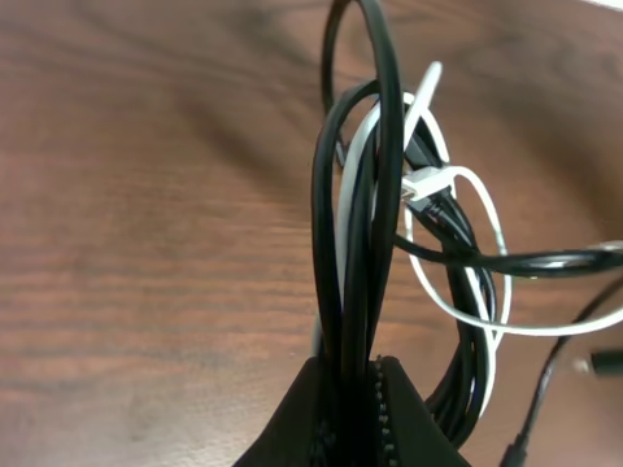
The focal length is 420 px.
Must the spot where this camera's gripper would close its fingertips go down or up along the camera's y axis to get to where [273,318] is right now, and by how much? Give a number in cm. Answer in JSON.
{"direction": "down", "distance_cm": 2.5}

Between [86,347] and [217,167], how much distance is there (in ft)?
0.45

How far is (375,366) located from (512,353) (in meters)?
0.32

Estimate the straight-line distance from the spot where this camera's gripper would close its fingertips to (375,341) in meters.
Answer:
0.23

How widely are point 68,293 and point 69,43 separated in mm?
160

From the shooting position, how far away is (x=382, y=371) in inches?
3.28

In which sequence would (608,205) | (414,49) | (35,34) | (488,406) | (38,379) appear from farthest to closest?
1. (608,205)
2. (414,49)
3. (488,406)
4. (35,34)
5. (38,379)

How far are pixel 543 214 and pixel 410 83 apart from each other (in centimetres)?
18.2

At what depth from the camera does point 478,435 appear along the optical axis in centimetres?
33.2

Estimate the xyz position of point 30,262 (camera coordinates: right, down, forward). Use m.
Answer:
(-0.162, 0.017, 0.259)

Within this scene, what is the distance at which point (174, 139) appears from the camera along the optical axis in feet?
0.97

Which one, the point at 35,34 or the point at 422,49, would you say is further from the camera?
the point at 422,49

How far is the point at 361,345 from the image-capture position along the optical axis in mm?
89

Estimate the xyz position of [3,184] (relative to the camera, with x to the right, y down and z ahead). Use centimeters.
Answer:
(-17.8, -2.8, 26.2)

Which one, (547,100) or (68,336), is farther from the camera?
(547,100)

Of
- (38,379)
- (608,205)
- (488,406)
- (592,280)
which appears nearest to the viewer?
(38,379)

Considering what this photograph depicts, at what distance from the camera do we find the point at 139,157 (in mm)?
287

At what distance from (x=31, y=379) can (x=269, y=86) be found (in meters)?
0.24

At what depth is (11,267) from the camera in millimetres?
256

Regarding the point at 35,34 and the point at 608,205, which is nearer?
the point at 35,34

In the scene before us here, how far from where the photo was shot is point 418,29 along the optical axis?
1.245 feet

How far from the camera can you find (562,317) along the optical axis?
380mm

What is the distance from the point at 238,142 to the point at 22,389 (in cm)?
19.6

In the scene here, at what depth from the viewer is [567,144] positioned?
420 mm

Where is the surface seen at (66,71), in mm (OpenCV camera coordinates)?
(-154, -103, 282)

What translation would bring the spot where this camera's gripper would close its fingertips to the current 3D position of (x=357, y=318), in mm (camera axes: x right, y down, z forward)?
(1, -16, -5)

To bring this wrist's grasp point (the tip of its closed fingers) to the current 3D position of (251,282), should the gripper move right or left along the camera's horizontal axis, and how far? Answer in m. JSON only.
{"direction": "left", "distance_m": 0.049}
